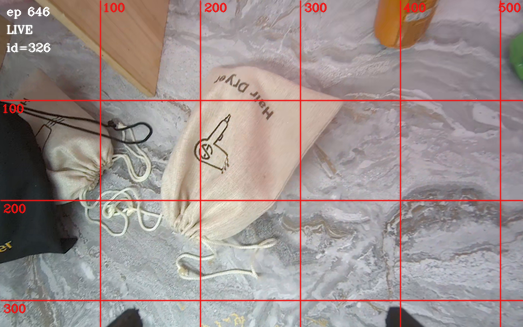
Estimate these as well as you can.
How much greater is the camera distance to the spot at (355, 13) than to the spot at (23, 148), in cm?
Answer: Roughly 6.0 cm
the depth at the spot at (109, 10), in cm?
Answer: Roughly 33.4 cm
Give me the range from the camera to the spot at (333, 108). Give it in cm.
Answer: Roughly 28.3 cm
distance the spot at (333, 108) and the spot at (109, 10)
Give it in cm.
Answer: Roughly 30.8 cm
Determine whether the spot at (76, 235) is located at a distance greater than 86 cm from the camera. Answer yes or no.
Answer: No
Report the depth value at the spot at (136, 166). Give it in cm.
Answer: Roughly 38.9 cm
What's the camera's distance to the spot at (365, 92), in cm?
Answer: Roughly 34.0 cm
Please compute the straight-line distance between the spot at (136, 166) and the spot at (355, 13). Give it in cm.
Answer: Roughly 39.0 cm
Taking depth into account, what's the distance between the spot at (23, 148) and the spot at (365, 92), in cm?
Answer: Roughly 44.7 cm
